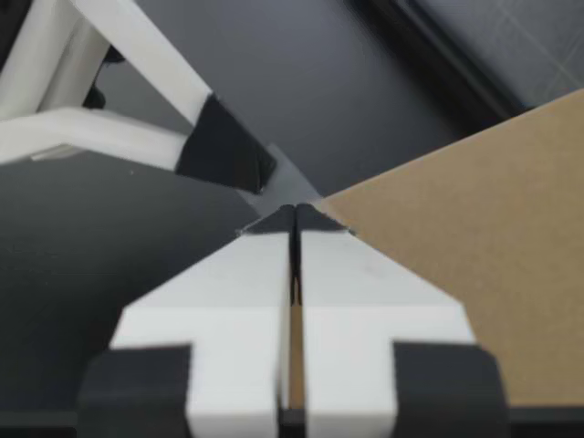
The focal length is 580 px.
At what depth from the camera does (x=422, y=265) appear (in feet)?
0.568

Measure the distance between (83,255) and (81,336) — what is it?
44 mm

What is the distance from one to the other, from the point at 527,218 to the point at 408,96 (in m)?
0.191

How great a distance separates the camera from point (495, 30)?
342 millimetres

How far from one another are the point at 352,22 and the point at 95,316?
243 mm

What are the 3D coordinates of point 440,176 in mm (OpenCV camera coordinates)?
(49, -16, 188)

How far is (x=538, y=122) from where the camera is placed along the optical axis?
201mm

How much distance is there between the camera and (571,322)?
166mm

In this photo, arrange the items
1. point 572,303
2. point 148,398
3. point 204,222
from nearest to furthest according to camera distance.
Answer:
point 148,398 < point 572,303 < point 204,222

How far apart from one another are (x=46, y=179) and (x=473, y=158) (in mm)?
235

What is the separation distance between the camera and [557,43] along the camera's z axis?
1.079 feet

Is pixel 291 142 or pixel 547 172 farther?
pixel 291 142

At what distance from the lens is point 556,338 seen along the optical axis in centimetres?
16.4

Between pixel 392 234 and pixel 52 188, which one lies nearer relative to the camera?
pixel 392 234

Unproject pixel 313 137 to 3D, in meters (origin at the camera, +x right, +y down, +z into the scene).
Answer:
(0.014, -0.053, 0.344)

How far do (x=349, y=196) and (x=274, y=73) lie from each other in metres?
0.201

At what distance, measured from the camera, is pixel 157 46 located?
0.142 m

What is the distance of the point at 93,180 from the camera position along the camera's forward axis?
1.067 feet

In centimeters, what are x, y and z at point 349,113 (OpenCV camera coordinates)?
(3.6, -6.9, 35.2)

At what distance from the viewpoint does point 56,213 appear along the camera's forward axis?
1.025ft

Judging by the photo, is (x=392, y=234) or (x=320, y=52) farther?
(x=320, y=52)

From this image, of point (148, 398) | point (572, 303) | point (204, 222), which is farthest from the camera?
point (204, 222)

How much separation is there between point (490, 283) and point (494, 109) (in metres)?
0.191
